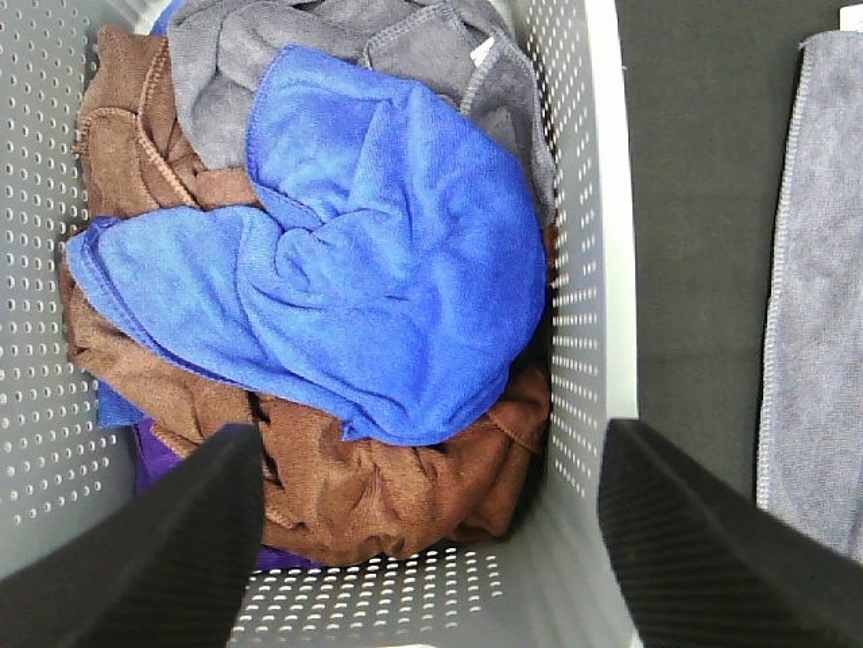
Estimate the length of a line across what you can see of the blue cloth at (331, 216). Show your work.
Real size ≈ 17.0 cm
Opposite edges: (256, 390), (392, 77)
Apparent size = √((392 − 256)² + (390 − 77)²) = 341 px
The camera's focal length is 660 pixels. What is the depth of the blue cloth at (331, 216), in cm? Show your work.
Depth = focal length × real size ÷ apparent size = 660 × 17.0 ÷ 341 = 32.9 cm
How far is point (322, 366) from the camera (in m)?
0.341
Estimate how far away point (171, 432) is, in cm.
34.2
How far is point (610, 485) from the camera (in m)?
0.115
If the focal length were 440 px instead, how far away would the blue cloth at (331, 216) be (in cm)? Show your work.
Depth = focal length × real size ÷ apparent size = 440 × 17.0 ÷ 341 = 21.9 cm
